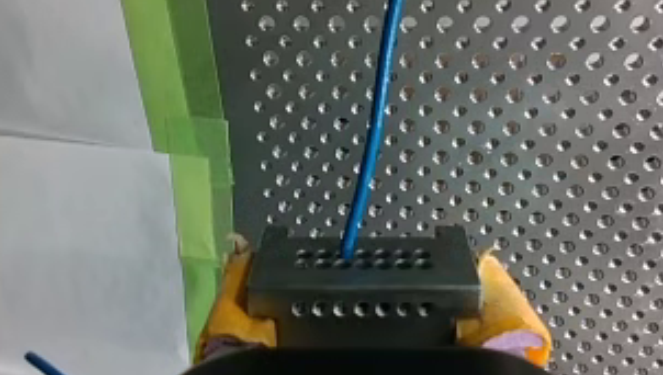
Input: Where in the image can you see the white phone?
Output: not in the image
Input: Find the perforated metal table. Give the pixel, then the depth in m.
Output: <655, 128>, 0.37 meters
